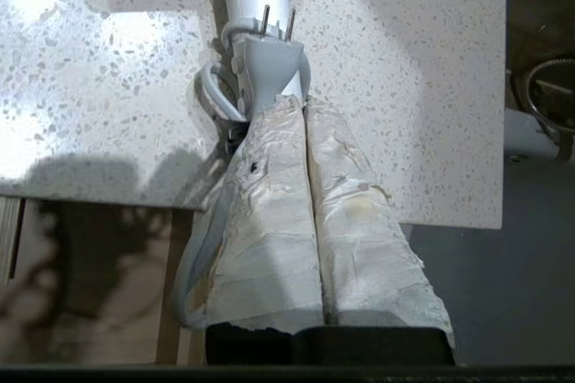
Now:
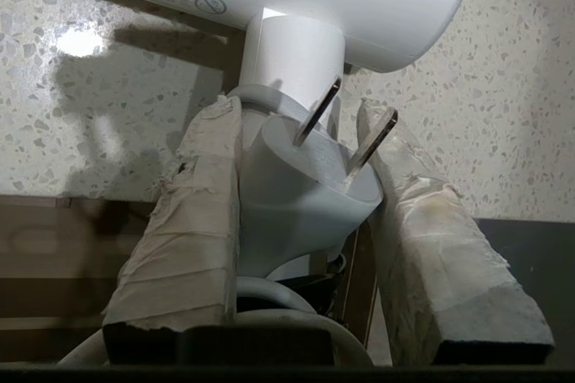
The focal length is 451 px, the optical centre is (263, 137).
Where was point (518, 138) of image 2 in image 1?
[412, 157]
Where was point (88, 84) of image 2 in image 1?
[77, 107]
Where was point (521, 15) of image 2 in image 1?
[401, 66]
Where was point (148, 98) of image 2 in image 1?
[124, 120]
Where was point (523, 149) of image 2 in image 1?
[417, 166]
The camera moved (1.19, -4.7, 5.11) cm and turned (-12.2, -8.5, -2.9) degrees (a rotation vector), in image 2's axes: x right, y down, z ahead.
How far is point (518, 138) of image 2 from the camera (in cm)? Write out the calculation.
Same point in image 1: (412, 157)
Lens distortion: small
With the camera's turn undone = (412, 157) rotated by (12.2, 8.5, 2.9) degrees = (494, 68)
Parallax in y = 68 - 138 = -70 px
Pixels from centre = 68 - 137 = -69 px
Depth = (focal length × move down - pixels from centre × move ahead) / parallax = (451 × (-4.7) - (-69) × 5.11) / (-70) = (-2119.7 - (-352.59)) / (-70) = -1767.11 / (-70) = 25.2 cm
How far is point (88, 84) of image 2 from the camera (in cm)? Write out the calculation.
Same point in image 1: (77, 107)
Lens distortion: small
With the camera's turn undone = (77, 107) rotated by (12.2, 8.5, 2.9) degrees = (150, 4)
Parallax in y = 4 - 84 = -80 px
Pixels from centre = 4 - 137 = -133 px
Depth = (focal length × move down - pixels from centre × move ahead) / parallax = (451 × (-4.7) - (-133) × 5.11) / (-80) = (-2119.7 - (-679.63)) / (-80) = -1440.07 / (-80) = 18.0 cm
